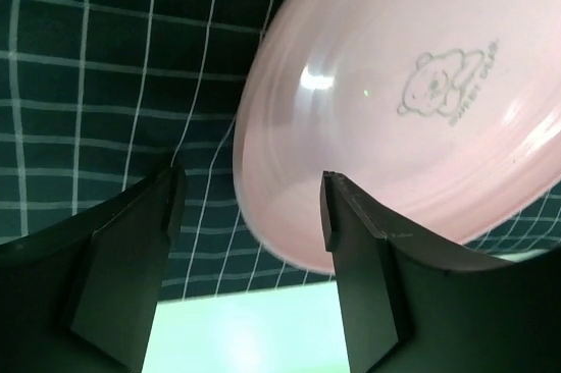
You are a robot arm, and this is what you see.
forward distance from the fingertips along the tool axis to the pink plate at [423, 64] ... 4.3 cm.
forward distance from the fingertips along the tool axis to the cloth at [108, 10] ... 1.7 cm.
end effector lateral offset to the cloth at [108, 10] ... 3.9 cm left.
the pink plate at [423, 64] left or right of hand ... Right.
